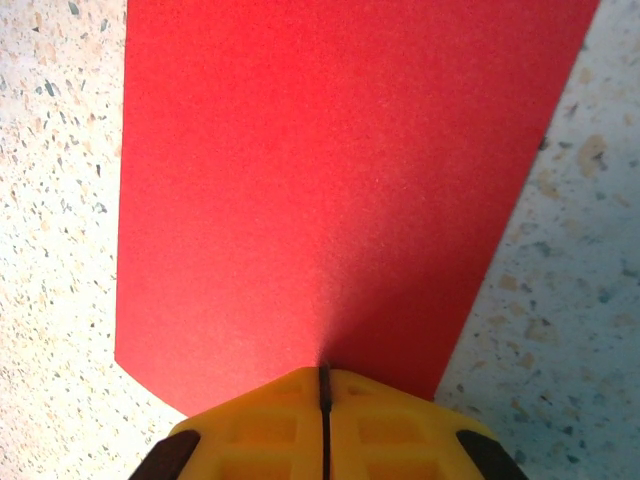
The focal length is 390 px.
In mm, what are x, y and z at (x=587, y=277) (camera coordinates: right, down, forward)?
(42, 5, 61)

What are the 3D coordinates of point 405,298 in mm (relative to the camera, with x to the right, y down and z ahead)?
(17, 11, 77)

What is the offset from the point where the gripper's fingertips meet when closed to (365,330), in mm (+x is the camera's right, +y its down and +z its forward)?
(8, -16, -9)

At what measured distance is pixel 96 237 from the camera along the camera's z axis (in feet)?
0.41

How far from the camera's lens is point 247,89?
0.08 metres

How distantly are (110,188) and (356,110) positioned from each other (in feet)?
0.27

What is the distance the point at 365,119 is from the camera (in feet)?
0.24

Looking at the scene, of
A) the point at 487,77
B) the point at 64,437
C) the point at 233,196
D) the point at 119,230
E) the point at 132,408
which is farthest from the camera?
the point at 64,437

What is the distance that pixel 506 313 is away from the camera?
0.07m

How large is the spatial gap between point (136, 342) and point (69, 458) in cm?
10.7

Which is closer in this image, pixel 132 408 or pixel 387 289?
pixel 387 289

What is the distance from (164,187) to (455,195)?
0.07 metres

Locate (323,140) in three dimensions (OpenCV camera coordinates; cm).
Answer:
(0.0, -2.0, 7.7)

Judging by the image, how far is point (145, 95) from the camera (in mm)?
98

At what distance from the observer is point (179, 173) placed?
0.325ft

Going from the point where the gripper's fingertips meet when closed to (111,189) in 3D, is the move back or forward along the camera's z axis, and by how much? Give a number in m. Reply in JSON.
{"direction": "forward", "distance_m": 0.022}

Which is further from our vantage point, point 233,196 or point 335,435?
point 233,196

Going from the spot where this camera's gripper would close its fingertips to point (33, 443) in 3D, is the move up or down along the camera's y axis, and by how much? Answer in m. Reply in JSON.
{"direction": "down", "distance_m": 0.070}

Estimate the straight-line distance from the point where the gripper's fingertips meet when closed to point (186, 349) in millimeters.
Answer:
48

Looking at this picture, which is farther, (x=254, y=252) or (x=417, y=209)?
(x=254, y=252)

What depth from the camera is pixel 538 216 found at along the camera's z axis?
0.06 metres

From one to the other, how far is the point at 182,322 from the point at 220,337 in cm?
1.5

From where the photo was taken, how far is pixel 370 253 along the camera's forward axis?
79 mm

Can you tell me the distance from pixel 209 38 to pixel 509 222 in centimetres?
7.2

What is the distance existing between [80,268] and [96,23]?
0.258ft

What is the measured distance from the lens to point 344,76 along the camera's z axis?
0.235 feet

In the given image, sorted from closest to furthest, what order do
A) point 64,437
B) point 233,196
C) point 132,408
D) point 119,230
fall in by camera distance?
point 233,196, point 119,230, point 132,408, point 64,437
